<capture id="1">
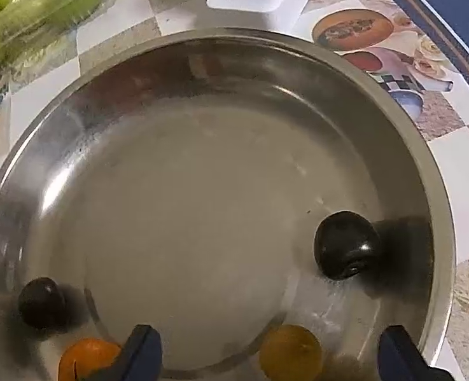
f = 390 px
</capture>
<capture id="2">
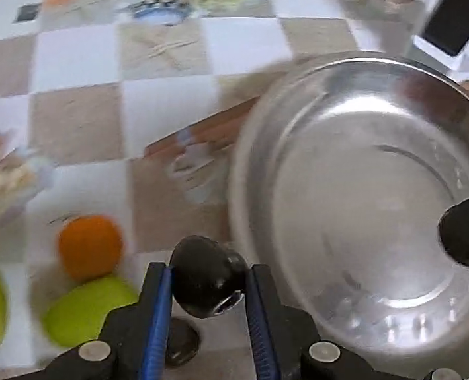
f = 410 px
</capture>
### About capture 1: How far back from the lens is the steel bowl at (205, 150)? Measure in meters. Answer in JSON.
{"estimate_m": 0.206}

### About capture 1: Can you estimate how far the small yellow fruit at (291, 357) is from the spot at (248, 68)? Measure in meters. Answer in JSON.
{"estimate_m": 0.142}

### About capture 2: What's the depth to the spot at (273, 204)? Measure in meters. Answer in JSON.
{"estimate_m": 0.245}

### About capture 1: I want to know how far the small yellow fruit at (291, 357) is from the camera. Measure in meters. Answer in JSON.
{"estimate_m": 0.136}

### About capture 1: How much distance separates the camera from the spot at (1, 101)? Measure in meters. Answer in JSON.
{"estimate_m": 0.280}

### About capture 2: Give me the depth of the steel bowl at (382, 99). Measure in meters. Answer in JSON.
{"estimate_m": 0.287}

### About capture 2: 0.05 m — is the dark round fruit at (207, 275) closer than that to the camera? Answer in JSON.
{"estimate": false}

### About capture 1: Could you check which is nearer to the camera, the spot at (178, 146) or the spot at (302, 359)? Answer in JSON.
{"estimate": "spot at (302, 359)"}

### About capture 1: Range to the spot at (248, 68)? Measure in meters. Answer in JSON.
{"estimate_m": 0.199}

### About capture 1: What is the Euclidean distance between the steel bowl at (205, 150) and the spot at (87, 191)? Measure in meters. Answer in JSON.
{"estimate_m": 0.073}

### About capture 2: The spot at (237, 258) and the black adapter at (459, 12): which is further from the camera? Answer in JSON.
{"estimate": "black adapter at (459, 12)"}

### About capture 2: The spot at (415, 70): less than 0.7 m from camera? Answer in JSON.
{"estimate": true}

